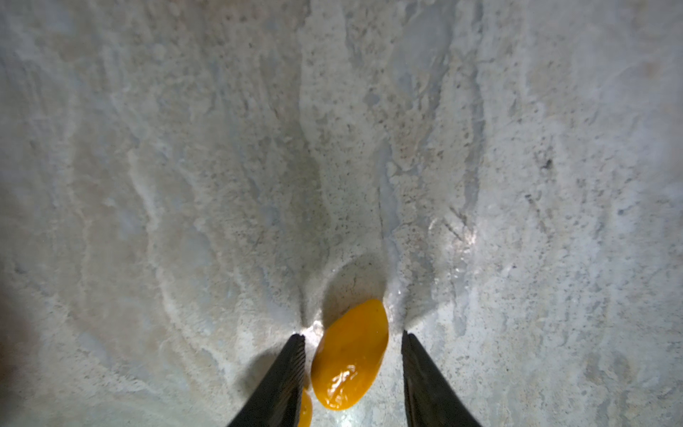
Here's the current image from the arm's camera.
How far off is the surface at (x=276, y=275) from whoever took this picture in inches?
3.7
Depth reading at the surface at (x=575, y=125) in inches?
3.0
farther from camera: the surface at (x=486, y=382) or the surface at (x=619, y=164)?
surface at (x=486, y=382)
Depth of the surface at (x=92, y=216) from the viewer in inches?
3.5
